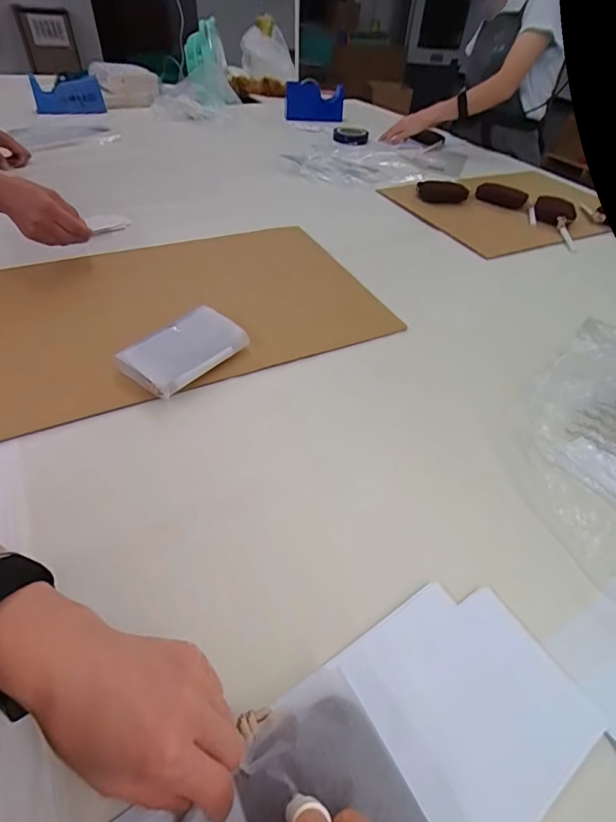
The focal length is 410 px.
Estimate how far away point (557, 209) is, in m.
0.918
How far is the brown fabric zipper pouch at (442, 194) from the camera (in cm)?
96.1
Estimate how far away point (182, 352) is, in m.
0.497
